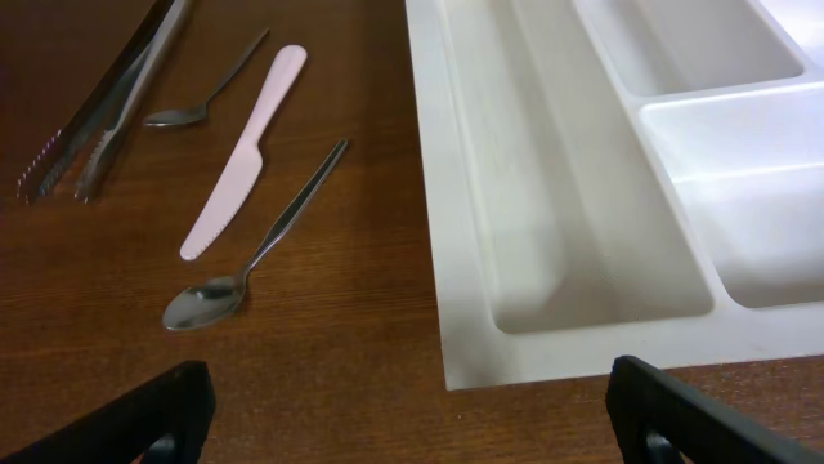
**whats the distance gripper tips -> the pink knife at pixel <245, 165>
No need to be exact.**
20 centimeters

**Can you see if the spoon handle at pixel <290, 214> is left of the fingertips? (Y/N)**
Y

